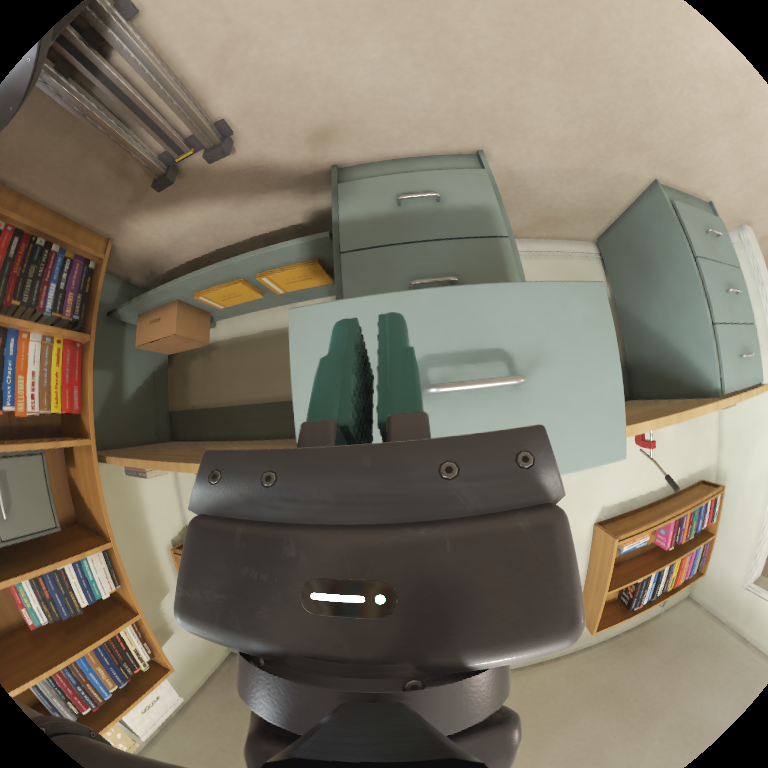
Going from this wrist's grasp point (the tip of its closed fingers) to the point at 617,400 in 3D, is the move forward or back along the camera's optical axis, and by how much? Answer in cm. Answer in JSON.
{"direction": "forward", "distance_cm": 15.6}

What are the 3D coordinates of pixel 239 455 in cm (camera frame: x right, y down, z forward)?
(-3.9, 1.9, 7.2)

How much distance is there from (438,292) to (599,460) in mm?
286

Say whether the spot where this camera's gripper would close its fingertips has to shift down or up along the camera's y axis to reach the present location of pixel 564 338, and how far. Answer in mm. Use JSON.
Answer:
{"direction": "up", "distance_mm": 38}

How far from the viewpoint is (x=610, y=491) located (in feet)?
3.52

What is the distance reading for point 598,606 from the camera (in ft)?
2.83

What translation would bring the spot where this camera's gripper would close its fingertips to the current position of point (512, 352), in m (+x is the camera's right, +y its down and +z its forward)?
(0.148, -0.020, 0.177)

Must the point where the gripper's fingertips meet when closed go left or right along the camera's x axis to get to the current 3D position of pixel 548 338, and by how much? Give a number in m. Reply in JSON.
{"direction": "right", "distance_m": 0.195}

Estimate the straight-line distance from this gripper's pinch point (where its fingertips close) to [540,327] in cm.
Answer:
25.9

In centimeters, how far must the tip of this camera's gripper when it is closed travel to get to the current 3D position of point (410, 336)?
19.8

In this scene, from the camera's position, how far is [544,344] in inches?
11.92

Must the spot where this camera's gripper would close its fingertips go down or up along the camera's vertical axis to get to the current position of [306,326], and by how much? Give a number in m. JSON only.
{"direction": "up", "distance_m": 0.053}

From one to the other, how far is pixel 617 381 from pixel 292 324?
413 millimetres

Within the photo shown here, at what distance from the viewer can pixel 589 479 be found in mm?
1096

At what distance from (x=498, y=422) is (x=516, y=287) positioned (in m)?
0.16

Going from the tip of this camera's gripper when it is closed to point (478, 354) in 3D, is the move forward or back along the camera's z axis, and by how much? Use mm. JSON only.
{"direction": "forward", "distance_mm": 182}

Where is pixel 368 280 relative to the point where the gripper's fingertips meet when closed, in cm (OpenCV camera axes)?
(-3.2, -22.1, 51.3)

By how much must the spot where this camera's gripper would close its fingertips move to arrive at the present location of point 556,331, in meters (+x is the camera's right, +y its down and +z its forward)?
(0.207, -0.046, 0.171)

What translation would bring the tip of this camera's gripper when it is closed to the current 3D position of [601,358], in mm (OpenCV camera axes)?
(271, -16, 162)

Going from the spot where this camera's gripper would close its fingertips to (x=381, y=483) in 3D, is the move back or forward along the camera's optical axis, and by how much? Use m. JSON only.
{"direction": "back", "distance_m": 0.068}
